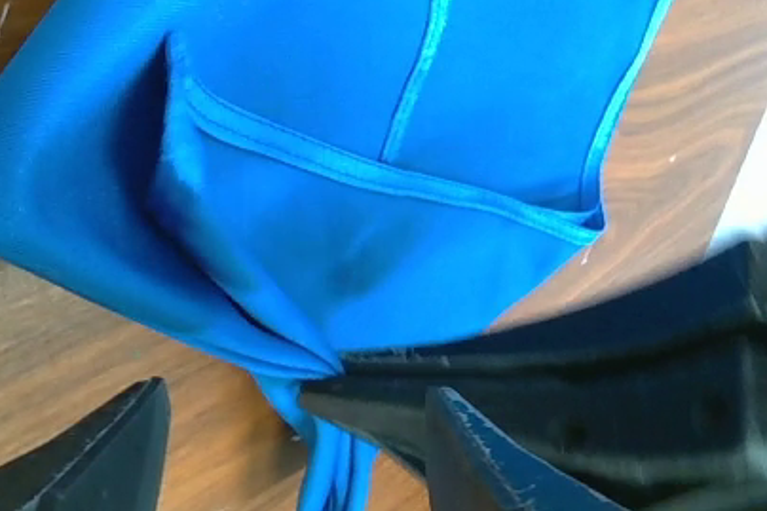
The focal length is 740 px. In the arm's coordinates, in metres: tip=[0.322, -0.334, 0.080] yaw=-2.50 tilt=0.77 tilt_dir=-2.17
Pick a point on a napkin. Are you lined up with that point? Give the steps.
Napkin: at (342, 63)
Spot straight below the gripper: (185, 312)
Error right in the picture ≈ 0.073 m
Error up in the picture ≈ 0.036 m
Picture right, in the arm's axes = (cos(yaw), sin(yaw)) = (cos(-2.50), sin(-2.50)) = (-0.801, -0.598)
Picture up, in the arm's axes = (-sin(yaw), cos(yaw)) = (0.598, -0.801)
Move = error right * picture right + error up * picture up = 0.073 * (-0.801, -0.598) + 0.036 * (0.598, -0.801) = (-0.037, -0.072) m
Goal = tip + move = (0.322, -0.334) + (-0.037, -0.072) = (0.285, -0.406) m
Length of the move = sqrt((-0.037)^2 + (-0.072)^2) = 0.081 m
Lined up (within 0.02 m)? 0.081 >= 0.02, so no
